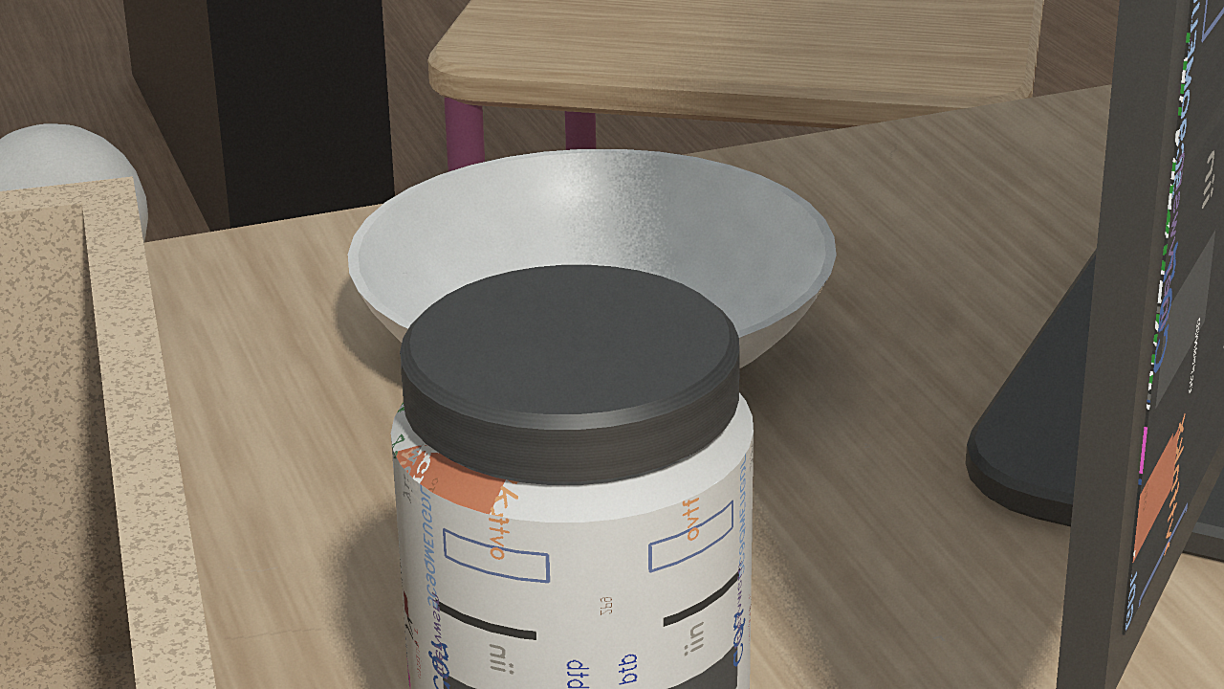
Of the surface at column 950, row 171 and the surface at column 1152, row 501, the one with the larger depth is the surface at column 950, row 171.
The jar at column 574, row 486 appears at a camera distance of forty-two centimetres.
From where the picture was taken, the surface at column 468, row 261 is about seventy-one centimetres away.
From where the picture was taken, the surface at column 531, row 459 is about forty-two centimetres away.
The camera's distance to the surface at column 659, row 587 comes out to forty-three centimetres.
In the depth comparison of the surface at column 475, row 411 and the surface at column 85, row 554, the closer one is the surface at column 475, row 411.
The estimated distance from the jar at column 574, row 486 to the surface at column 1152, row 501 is eleven centimetres.
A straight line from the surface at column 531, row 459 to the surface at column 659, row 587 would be four centimetres long.
